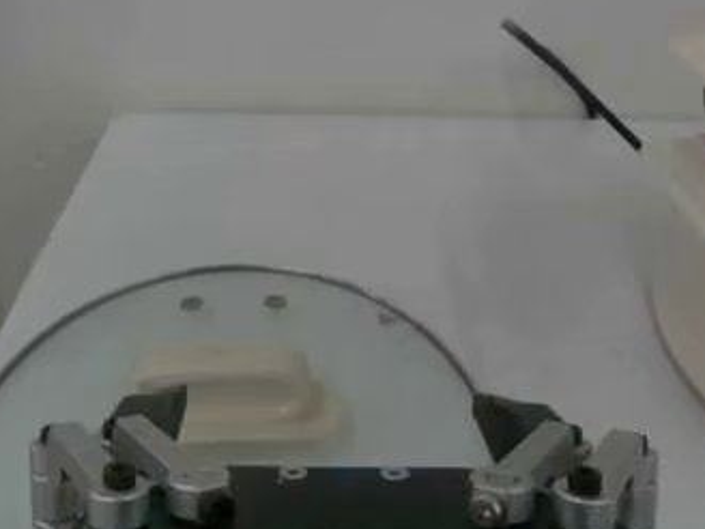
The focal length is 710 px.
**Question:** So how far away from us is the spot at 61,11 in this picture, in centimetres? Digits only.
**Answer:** 58.6

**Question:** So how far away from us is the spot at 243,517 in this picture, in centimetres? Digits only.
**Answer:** 15.1

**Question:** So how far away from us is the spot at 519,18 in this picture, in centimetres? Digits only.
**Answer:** 61.3

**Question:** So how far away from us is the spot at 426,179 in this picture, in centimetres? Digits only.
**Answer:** 58.0

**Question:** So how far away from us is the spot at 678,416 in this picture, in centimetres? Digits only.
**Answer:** 41.3

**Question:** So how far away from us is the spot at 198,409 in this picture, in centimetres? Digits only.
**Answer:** 34.3

